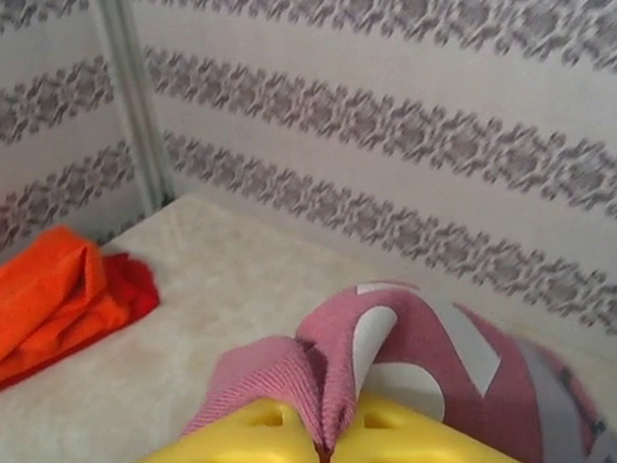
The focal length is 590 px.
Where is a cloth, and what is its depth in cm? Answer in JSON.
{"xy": [391, 352], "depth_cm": 9.6}
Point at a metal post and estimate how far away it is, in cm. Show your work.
Position in the image: (116, 17)
Opposite edges: (96, 27), (133, 19)
Size in pixels = sqrt((133 - 96)^2 + (27 - 19)^2) = 38 px
Real size ≈ 5.0 cm
Distance = focal length * real size / size in pixels = 590 * 5.0 / 38 = 77.6 cm
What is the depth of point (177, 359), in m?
0.644
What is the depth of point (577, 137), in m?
0.515
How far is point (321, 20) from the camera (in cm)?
62.7
